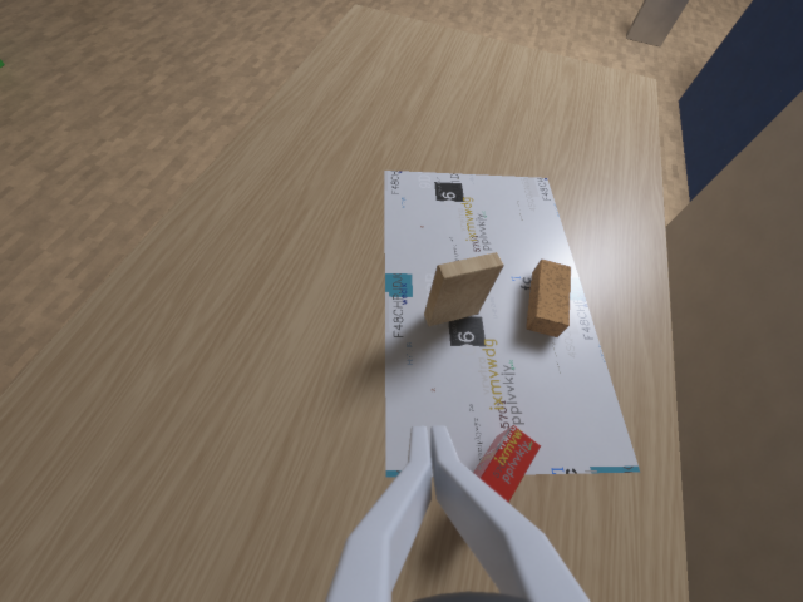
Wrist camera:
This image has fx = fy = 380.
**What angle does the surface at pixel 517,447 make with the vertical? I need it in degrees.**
90°

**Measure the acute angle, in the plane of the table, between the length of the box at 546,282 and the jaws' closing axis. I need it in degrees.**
74°

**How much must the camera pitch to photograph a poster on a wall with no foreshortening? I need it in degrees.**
59°

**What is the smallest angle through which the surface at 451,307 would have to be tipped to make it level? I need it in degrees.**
90°

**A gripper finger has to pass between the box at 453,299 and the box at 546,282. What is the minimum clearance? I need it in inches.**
2.3 in

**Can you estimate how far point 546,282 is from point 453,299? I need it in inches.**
5.0 in

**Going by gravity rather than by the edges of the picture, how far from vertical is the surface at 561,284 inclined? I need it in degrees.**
90°

